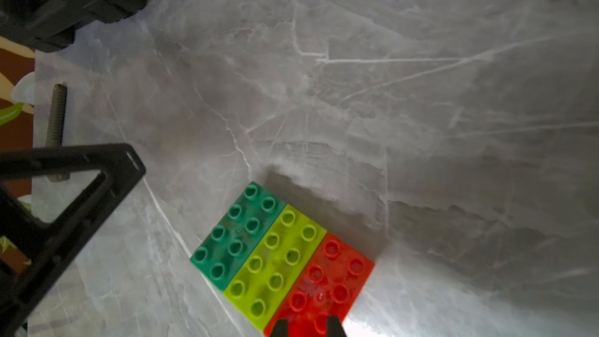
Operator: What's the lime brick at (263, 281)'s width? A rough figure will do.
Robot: 3 cm
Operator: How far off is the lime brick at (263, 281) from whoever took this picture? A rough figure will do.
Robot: 14 cm
